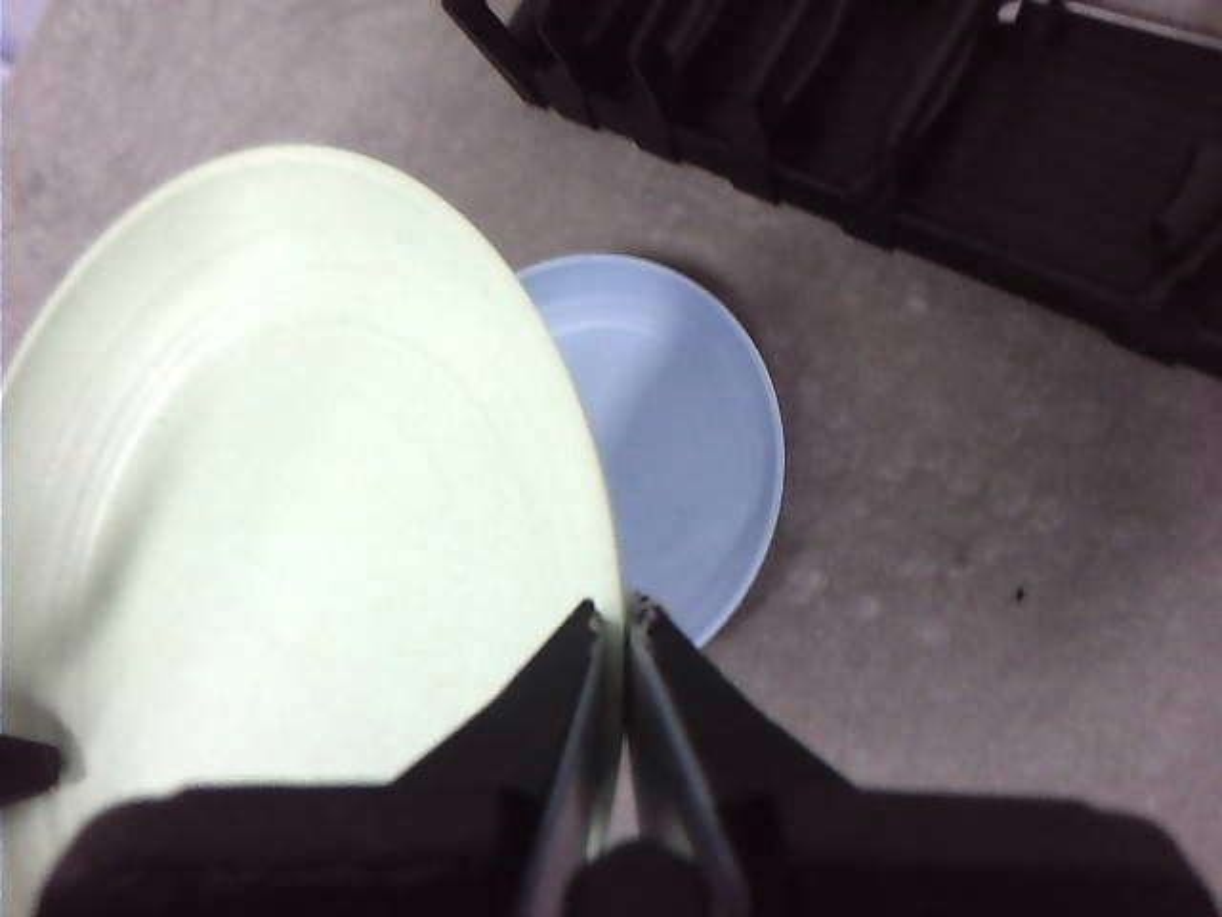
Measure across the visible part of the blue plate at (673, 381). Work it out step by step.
Real size ≈ 16.3 cm
Edges: (620, 257), (741, 599)
Size in the image = √((741 − 620)² + (599 − 257)²) = 363 px
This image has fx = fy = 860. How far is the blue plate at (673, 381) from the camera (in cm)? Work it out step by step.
Depth = focal length × real size / size in the image = 860 × 16.3 / 363 = 38.6 cm
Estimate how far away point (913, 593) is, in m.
0.343
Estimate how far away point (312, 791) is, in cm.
5.8
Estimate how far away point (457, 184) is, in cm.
46.7
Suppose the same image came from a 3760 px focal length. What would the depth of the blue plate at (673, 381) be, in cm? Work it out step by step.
Depth = focal length × real size / size in the image = 3760 × 16.3 / 363 = 168.8 cm
